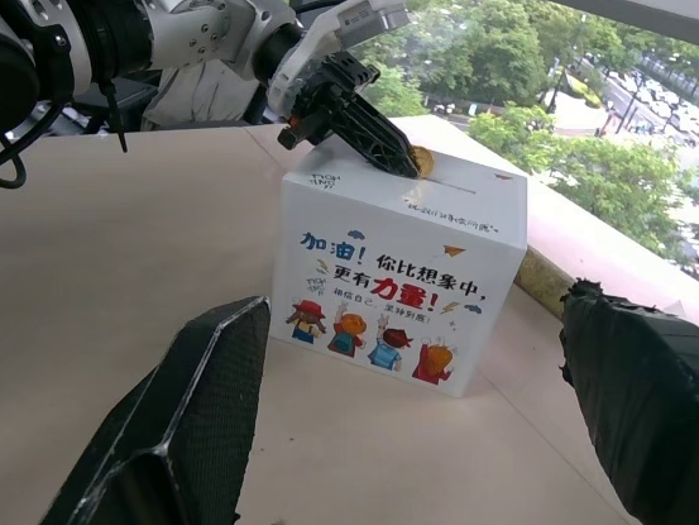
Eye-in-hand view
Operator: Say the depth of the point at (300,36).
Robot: 13.8 inches
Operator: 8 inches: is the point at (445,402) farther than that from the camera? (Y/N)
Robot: Y
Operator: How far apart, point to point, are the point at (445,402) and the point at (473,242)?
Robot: 5.3 inches
